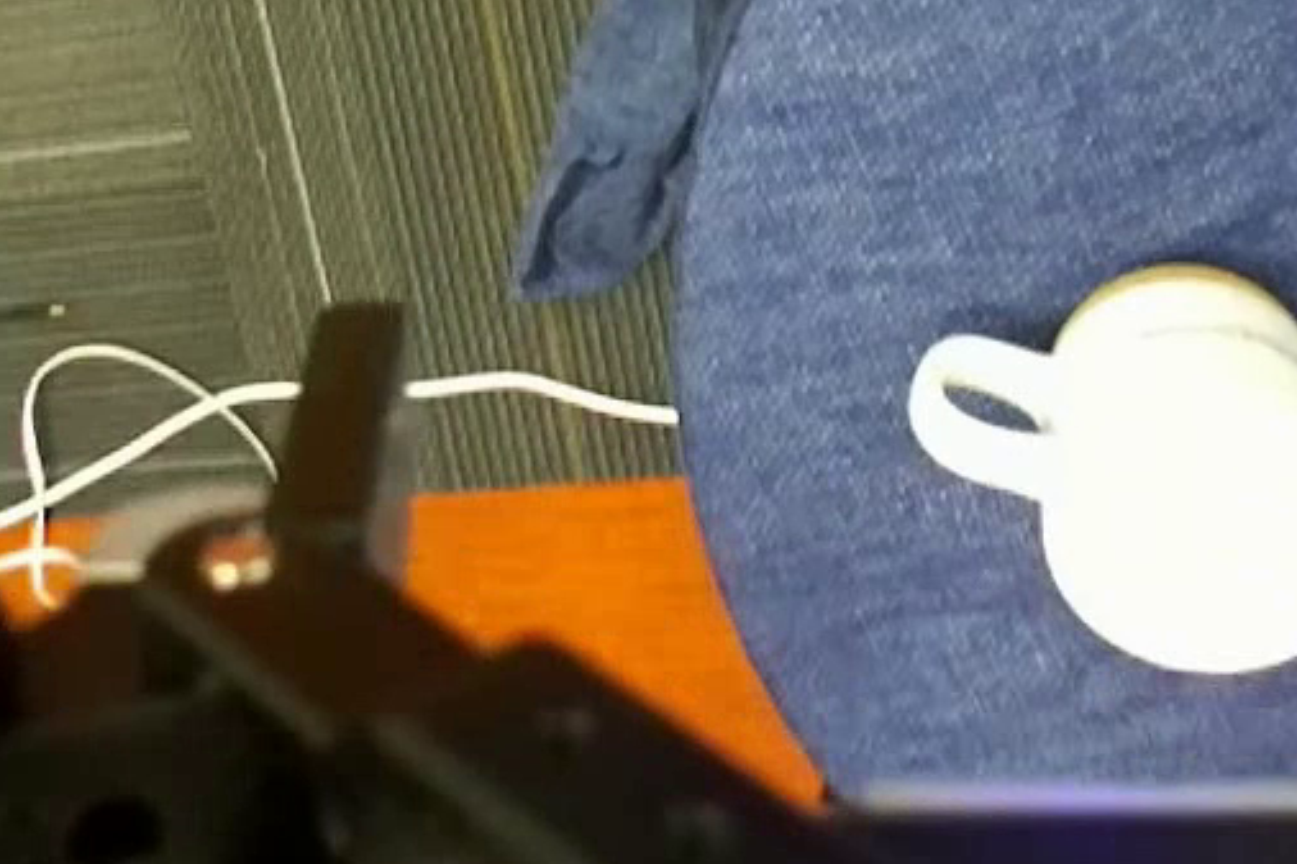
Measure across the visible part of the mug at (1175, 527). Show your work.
Physical span ≈ 11.5 cm
Endpoints: (1077, 311), (1240, 671)
Span in the image = √((1240 - 1077)² + (671 - 311)²) = 395 px
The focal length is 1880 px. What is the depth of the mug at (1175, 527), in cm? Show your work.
Depth = focal length × physical span / span in the image = 1880 × 11.5 / 395 = 54.7 cm
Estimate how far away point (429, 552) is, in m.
1.591
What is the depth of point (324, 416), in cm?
13.7
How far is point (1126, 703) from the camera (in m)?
0.665
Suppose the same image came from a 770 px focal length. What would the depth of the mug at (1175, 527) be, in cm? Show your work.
Depth = focal length × physical span / span in the image = 770 × 11.5 / 395 = 22.4 cm
